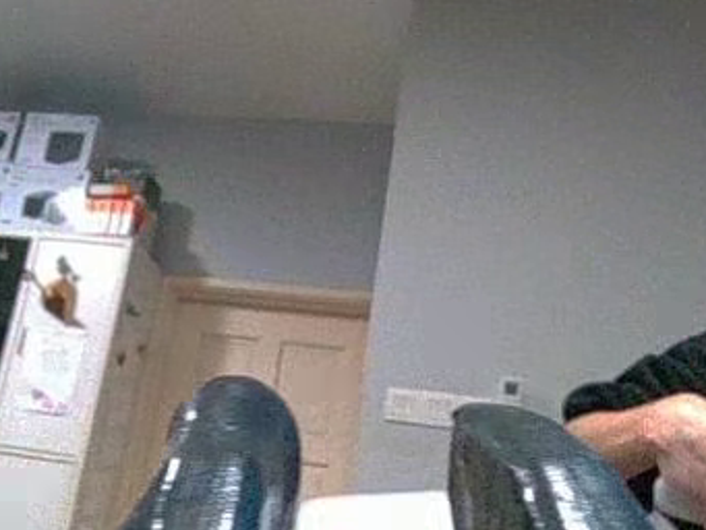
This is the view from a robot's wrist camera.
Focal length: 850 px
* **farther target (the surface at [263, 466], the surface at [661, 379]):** surface at [661, 379]
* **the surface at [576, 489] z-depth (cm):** 7
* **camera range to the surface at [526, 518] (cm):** 7
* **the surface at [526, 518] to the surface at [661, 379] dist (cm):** 71
